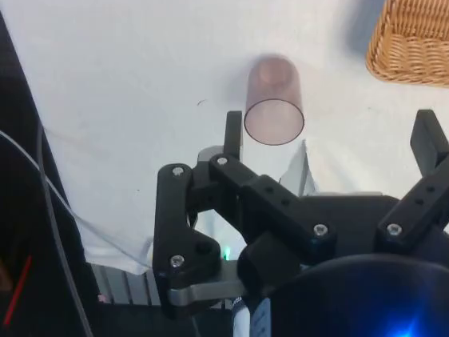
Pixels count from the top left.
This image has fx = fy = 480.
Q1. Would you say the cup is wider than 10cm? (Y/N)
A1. N

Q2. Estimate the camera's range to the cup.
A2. 53.7cm

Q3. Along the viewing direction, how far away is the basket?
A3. 56.0cm

